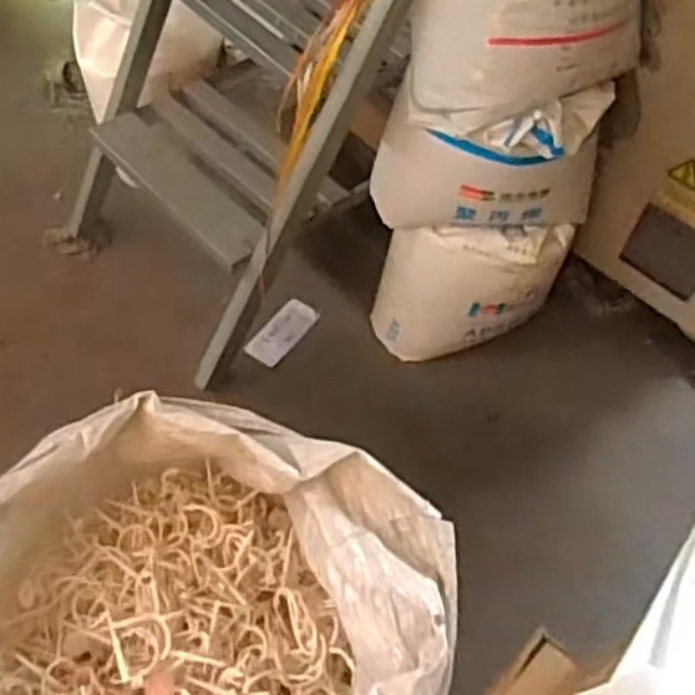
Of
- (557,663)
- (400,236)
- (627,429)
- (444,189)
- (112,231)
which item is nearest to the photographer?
(557,663)

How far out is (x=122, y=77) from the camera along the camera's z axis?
156.2cm

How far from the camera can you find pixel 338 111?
1.300 metres

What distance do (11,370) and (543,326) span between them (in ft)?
4.093

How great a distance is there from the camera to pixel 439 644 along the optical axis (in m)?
1.011

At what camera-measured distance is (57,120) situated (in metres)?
1.928

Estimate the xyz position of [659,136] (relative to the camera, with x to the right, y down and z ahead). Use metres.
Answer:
(0.600, -0.412, 1.588)

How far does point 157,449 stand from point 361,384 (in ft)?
2.783

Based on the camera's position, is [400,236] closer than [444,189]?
No

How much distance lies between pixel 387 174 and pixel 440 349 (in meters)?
0.493

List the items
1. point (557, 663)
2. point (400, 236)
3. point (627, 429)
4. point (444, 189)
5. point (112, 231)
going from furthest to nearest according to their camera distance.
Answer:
1. point (627, 429)
2. point (112, 231)
3. point (400, 236)
4. point (444, 189)
5. point (557, 663)

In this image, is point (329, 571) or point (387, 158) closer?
point (329, 571)

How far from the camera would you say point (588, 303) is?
208.9 centimetres

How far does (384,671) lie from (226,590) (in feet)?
0.926

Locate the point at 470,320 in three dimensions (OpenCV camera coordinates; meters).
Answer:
(0.265, -0.062, 1.792)

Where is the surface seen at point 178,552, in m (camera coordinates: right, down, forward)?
(-0.253, 0.303, 1.200)

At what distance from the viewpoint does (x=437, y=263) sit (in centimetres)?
165.7

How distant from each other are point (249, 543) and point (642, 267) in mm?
1169

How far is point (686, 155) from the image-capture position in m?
1.599

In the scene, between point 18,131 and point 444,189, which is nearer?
point 444,189

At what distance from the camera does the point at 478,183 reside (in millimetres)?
1469

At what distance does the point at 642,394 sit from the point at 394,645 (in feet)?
4.426

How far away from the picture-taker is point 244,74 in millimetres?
1861
